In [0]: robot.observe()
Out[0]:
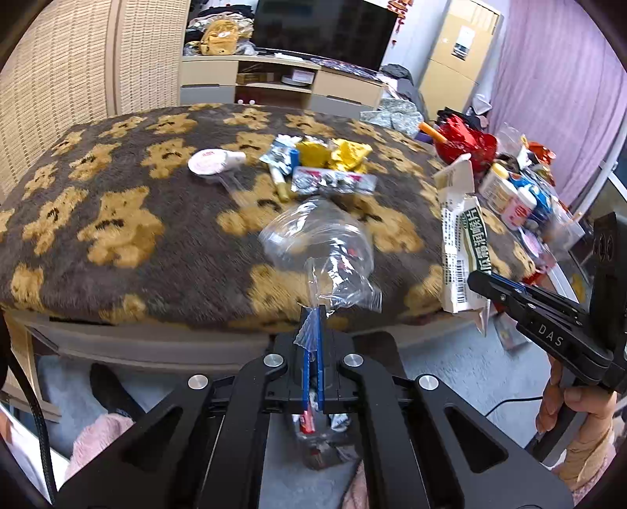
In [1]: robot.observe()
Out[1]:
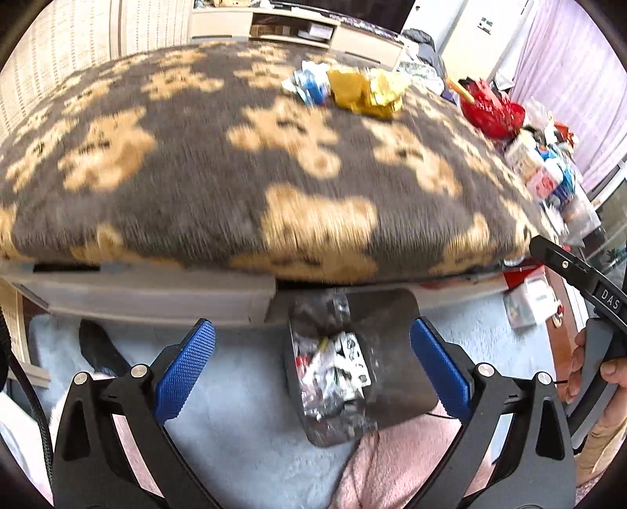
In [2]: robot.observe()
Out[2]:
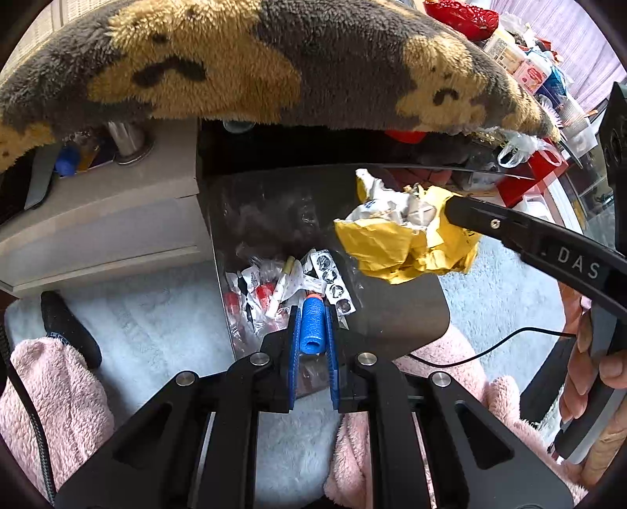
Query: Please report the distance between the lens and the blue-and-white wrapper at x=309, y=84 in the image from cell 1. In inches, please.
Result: 8.6 inches
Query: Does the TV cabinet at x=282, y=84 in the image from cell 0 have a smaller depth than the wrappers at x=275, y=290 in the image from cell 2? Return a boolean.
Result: false
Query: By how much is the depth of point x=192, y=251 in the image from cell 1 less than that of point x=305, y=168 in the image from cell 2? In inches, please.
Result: 3.3 inches
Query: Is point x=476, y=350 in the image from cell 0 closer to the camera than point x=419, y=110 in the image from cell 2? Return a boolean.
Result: false
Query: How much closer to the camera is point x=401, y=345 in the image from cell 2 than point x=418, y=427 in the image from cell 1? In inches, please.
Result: 6.5 inches
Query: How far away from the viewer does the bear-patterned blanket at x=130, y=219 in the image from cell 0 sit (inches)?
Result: 8.3 inches
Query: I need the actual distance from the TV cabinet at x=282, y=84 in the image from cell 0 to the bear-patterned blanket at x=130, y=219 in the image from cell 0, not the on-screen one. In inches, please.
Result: 61.5 inches
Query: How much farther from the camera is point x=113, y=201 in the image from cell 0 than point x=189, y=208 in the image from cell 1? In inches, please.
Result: 3.4 inches
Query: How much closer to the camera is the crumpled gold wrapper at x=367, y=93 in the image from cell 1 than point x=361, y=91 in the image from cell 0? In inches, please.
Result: 44.8 inches
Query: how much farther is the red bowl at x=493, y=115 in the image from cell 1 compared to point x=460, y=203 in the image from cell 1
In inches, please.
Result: 7.9 inches
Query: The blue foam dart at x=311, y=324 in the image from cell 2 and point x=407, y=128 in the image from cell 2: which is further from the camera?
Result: point x=407, y=128 in the image from cell 2
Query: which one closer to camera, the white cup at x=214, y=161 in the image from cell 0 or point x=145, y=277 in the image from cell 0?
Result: point x=145, y=277 in the image from cell 0
